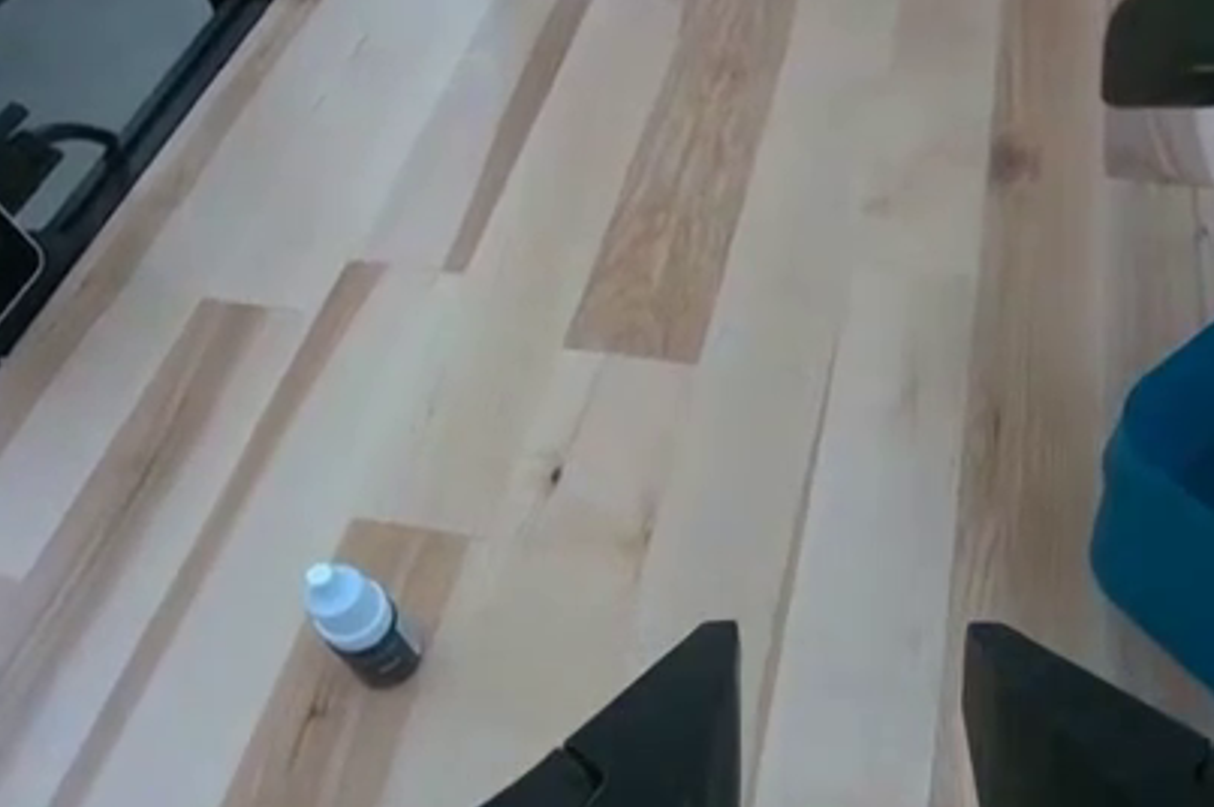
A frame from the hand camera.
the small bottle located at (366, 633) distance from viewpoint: 242 mm.
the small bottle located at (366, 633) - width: 18 mm.
